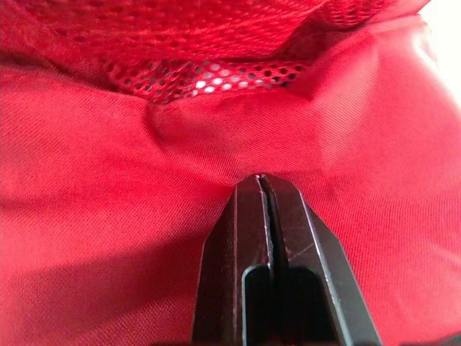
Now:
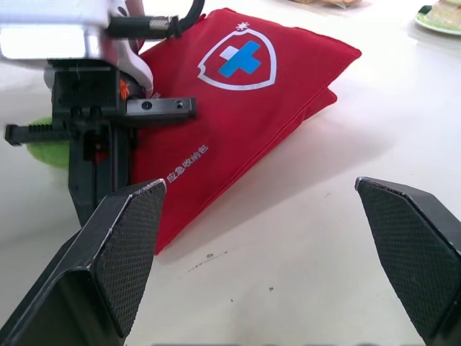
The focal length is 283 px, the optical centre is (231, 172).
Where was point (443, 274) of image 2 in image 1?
on the gripper
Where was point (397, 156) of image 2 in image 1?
out of view
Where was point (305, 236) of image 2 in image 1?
out of view
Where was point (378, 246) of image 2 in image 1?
on the gripper
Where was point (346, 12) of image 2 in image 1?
out of view
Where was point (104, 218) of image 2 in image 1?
on the gripper
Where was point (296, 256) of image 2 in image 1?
out of view
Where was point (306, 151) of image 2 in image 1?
out of view
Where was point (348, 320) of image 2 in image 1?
out of view
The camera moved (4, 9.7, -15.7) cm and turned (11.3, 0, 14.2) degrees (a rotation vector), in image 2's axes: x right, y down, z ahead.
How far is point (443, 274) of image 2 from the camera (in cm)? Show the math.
In image 1: it moves with the camera, so can't triangulate
Depth by eye ≈ 6.2 cm
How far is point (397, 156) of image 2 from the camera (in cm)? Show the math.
In image 1: out of view, so can't triangulate
Depth by eye ≈ 21.3 cm
